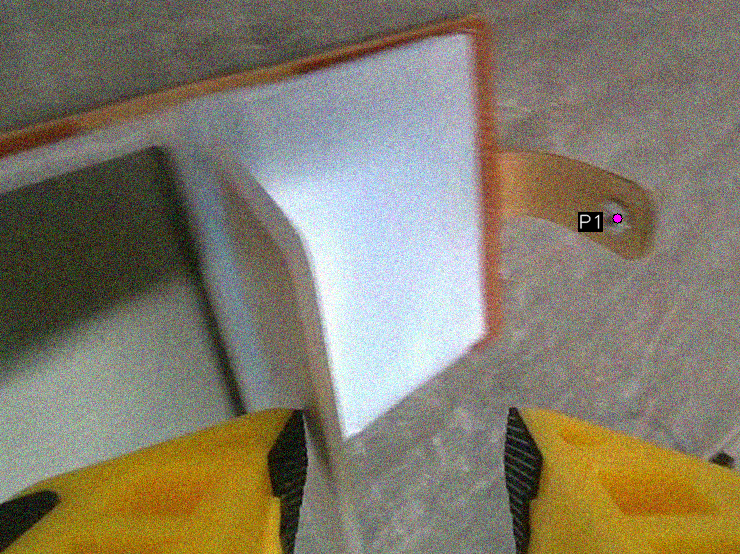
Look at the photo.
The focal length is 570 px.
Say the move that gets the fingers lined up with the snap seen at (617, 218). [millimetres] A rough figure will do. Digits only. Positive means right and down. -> (+55, -8)
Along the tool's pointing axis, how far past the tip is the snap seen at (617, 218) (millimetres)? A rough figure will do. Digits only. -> 66
